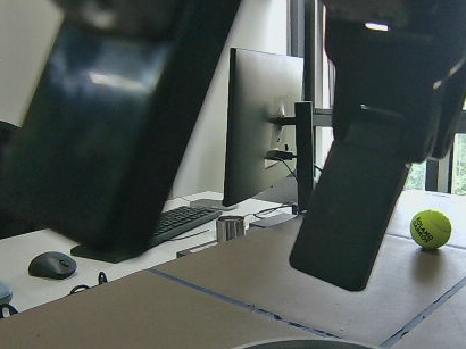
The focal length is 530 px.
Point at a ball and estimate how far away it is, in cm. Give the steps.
Location: (430, 224)
Opposite edges: (416, 214), (445, 243)
Span in the image = sqrt((445 - 416)^2 + (243 - 214)^2) = 41 px
Physical span: about 6.6 cm
Distance = focal length * physical span / span in the image = 530 * 6.6 / 41 = 85.3 cm
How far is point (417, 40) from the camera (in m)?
0.198
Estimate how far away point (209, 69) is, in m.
0.146
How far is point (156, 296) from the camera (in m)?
0.726
